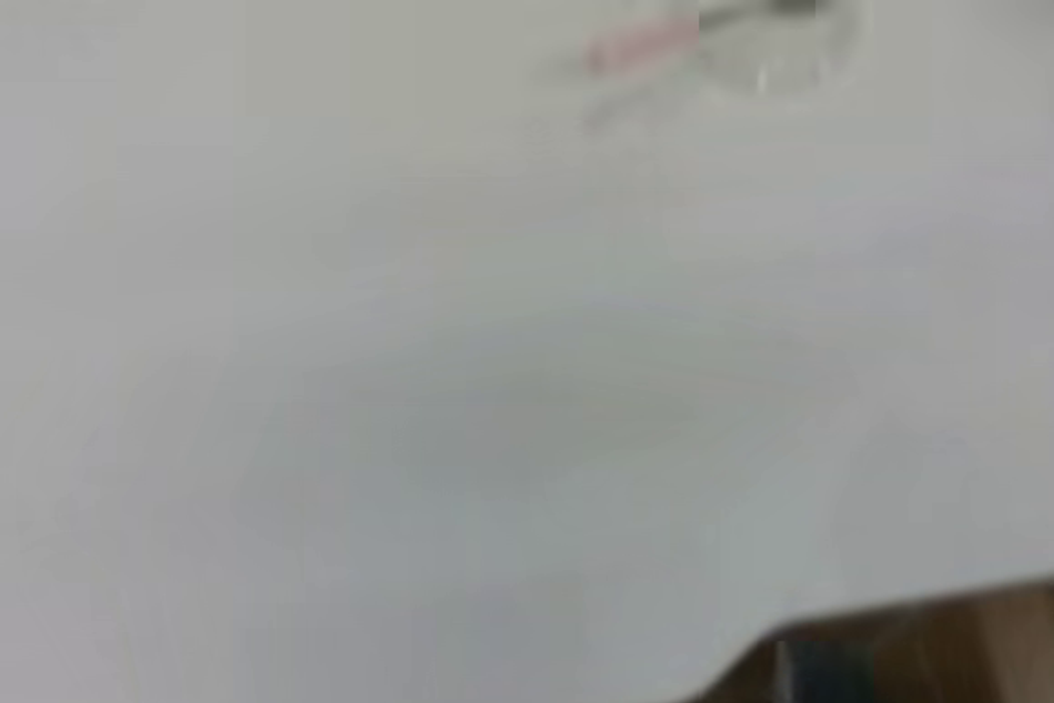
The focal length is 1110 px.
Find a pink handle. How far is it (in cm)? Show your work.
Position in the image: (625, 50)
Edge pixels: (587, 60), (699, 28)
Apparent span = sqrt((699 - 587)**2 + (60 - 28)**2) = 116 px
Real span ~ 5.6 cm
Depth = focal length * real span / apparent span = 1110 * 5.6 / 116 = 53.6 cm
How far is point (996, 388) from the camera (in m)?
0.482
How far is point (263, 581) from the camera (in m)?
0.451
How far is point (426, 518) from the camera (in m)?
0.460
